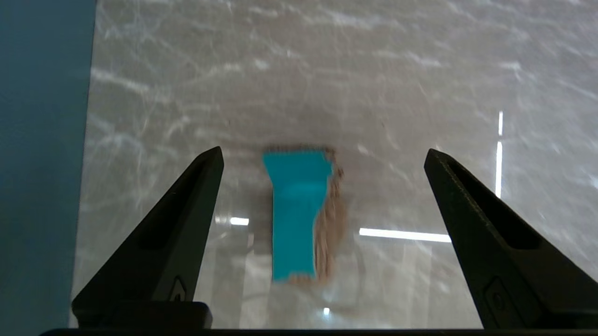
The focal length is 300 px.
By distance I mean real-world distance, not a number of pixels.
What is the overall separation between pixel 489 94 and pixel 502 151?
0.044 meters

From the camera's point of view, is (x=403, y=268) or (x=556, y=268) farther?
(x=403, y=268)

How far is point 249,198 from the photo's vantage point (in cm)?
21.5

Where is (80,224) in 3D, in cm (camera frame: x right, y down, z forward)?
(-14.9, 3.6, 20.7)

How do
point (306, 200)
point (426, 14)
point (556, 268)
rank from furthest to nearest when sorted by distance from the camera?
1. point (426, 14)
2. point (306, 200)
3. point (556, 268)

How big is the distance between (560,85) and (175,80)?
291 mm

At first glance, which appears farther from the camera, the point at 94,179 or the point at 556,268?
the point at 94,179

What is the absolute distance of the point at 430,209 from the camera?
0.221m

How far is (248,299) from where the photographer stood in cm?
20.8

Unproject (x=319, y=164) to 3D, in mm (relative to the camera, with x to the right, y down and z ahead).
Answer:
(14, -4, 208)

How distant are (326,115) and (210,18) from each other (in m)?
0.112

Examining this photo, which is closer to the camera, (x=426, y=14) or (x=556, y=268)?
(x=556, y=268)

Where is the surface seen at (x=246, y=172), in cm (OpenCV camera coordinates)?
(-3.7, 0.1, 21.7)

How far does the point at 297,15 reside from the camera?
230 millimetres

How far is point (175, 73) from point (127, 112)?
0.142 ft

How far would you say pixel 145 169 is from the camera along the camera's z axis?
213 millimetres

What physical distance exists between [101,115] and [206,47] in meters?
0.089

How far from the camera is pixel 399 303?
213 millimetres

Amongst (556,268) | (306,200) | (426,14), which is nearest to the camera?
(556,268)

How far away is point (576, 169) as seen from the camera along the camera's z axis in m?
0.229

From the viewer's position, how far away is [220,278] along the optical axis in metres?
0.208

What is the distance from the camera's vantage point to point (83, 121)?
21.6 centimetres

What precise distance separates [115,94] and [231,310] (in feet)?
0.565
